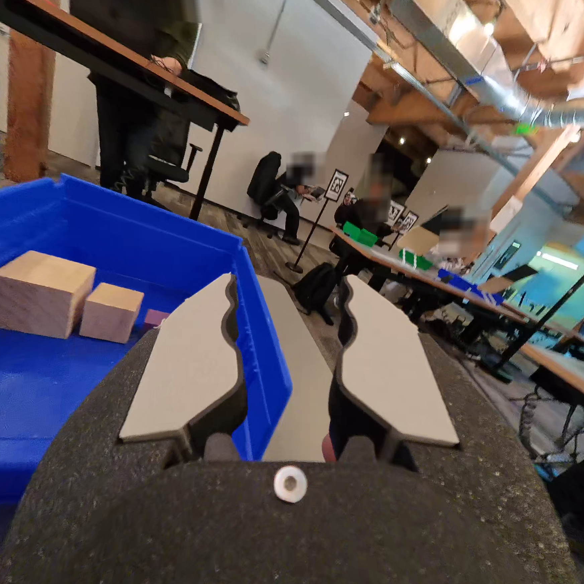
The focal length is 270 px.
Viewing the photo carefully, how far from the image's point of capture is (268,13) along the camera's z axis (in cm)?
344.5

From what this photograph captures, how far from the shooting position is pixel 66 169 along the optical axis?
278.4 centimetres

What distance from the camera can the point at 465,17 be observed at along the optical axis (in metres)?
2.581

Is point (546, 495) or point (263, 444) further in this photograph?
point (263, 444)

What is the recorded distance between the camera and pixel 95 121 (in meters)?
3.024

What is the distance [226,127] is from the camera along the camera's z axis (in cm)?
150.8

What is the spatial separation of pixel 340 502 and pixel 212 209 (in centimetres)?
446.5

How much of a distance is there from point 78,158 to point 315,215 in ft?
11.387

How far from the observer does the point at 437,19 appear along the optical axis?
2527 millimetres

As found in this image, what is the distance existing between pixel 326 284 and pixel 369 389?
7.575ft

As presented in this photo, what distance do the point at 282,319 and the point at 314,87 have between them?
181.95 inches

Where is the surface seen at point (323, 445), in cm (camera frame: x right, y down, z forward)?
(3.0, 14.7, 25.2)

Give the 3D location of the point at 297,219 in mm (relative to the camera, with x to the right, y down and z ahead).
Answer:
(94, -1109, 4202)

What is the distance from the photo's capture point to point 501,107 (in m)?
3.271

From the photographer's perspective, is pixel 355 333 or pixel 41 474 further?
pixel 355 333

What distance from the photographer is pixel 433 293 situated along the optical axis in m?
2.418

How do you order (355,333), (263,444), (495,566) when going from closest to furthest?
(495,566) < (355,333) < (263,444)

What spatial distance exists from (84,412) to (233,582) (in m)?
0.051

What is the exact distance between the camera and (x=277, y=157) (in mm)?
3758

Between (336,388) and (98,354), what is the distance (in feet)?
0.813

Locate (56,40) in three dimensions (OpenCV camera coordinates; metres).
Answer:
(-0.924, -0.986, 1.075)

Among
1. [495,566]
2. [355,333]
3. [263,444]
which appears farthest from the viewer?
[263,444]

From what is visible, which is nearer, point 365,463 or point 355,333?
point 365,463
